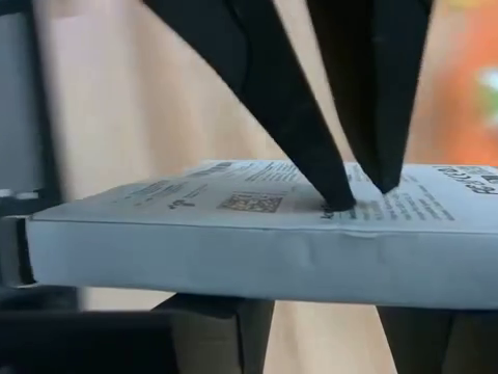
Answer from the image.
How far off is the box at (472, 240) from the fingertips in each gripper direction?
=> Right 1.7 cm / up 2.9 cm / back 4.9 cm
